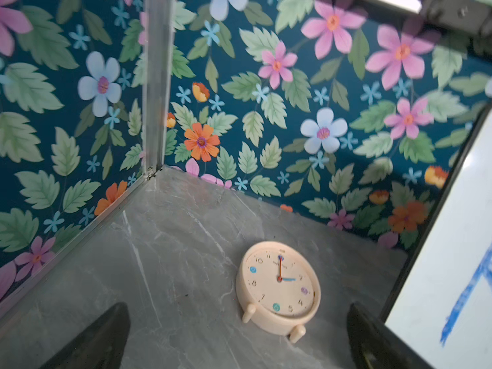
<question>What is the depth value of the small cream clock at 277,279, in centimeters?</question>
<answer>33.2 cm.</answer>
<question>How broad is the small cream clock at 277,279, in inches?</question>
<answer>4.7 in.</answer>
